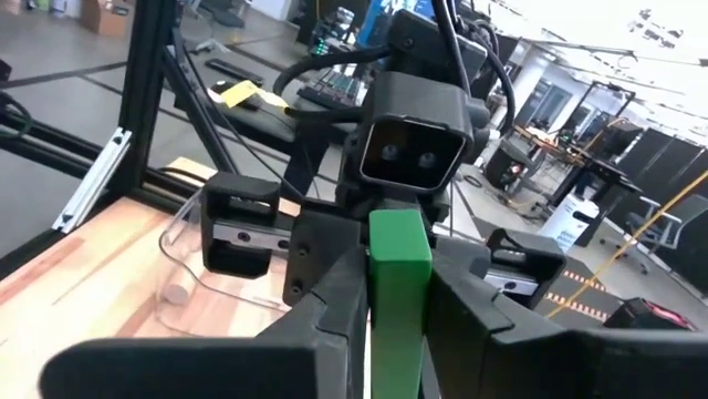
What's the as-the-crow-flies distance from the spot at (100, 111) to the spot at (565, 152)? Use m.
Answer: That's roughly 4.561m.
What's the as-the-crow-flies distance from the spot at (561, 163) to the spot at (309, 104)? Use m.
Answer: That's roughly 4.430m.
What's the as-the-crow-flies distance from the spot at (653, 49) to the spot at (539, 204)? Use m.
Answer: That's roughly 2.097m.
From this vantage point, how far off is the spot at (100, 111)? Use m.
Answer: Somewhere near 2.212m.
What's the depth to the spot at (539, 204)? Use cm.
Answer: Roughly 434.7cm.
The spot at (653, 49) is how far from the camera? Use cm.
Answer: Its depth is about 398.0cm.
